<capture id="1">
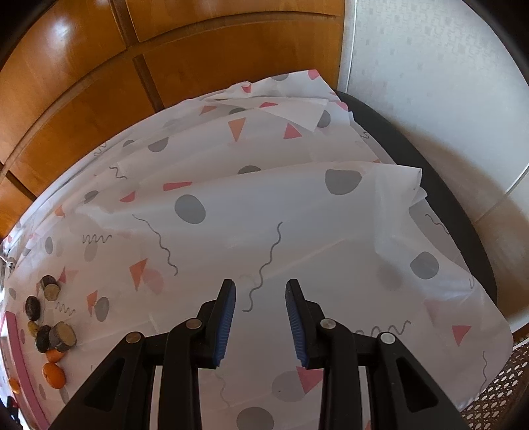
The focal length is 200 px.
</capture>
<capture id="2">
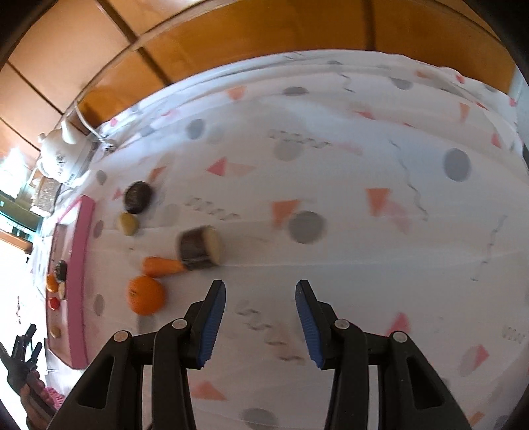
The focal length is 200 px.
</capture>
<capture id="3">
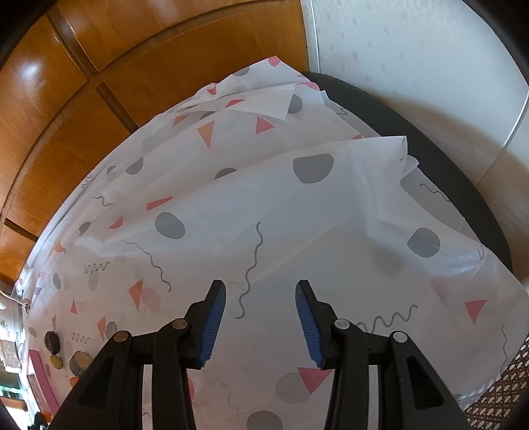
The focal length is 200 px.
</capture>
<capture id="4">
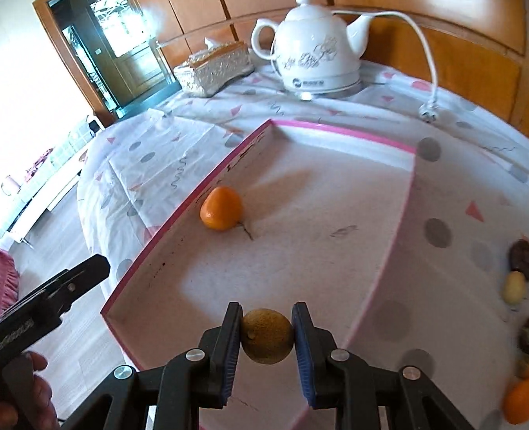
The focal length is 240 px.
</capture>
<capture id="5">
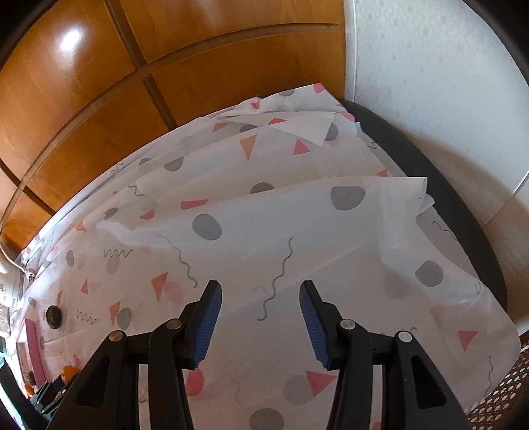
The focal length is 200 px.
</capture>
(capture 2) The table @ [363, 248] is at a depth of 142 millimetres.
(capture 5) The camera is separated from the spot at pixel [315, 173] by 240 millimetres.
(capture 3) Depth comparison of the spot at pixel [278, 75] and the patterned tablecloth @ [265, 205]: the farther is the spot at pixel [278, 75].
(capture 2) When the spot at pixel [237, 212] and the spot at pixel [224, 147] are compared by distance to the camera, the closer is the spot at pixel [237, 212].
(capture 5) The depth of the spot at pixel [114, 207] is 251 millimetres.
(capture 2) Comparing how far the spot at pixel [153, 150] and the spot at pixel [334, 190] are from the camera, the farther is the spot at pixel [153, 150].
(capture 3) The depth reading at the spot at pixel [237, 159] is 222 millimetres.
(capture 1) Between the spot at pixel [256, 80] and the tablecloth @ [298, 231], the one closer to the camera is the tablecloth @ [298, 231].
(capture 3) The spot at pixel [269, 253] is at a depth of 170 millimetres.
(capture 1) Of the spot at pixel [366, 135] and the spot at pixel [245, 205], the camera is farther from the spot at pixel [366, 135].
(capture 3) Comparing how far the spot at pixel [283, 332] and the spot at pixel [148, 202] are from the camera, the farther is the spot at pixel [148, 202].
